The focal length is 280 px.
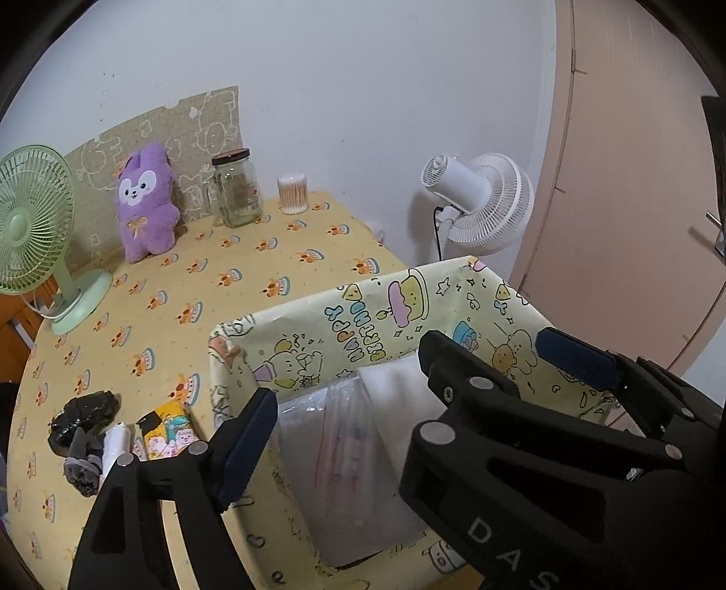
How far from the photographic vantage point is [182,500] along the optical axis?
1.85 inches

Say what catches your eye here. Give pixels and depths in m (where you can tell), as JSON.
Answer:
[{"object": "yellow cartoon-print box", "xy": [363, 317], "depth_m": 0.184}, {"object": "white floor fan", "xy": [481, 204], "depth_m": 0.593}, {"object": "green desk fan", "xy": [32, 226]}, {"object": "purple plush bunny", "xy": [145, 204], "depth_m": 0.352}, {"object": "cotton-swab tub", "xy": [294, 194], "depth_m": 0.473}, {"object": "white roll", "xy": [116, 447]}]

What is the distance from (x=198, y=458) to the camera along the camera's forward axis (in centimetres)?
6.3

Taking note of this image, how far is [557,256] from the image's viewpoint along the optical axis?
91.2 centimetres

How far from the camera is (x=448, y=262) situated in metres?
0.20

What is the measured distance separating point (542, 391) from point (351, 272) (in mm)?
261

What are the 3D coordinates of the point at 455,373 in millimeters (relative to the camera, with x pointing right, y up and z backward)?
(30, -19, -90)

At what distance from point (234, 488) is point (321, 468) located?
0.346ft

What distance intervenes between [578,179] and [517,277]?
56.4 cm

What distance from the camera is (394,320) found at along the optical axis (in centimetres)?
19.7

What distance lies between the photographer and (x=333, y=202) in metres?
0.53

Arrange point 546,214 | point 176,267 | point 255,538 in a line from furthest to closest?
1. point 546,214
2. point 176,267
3. point 255,538

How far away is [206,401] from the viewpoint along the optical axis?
0.21m

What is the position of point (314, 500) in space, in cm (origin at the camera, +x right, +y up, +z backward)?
(-3.2, -11.3, -14.3)

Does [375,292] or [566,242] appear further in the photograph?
[566,242]

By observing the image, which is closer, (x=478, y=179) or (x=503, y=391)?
(x=503, y=391)

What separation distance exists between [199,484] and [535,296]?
4.351 ft

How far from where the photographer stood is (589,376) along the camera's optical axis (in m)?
0.10
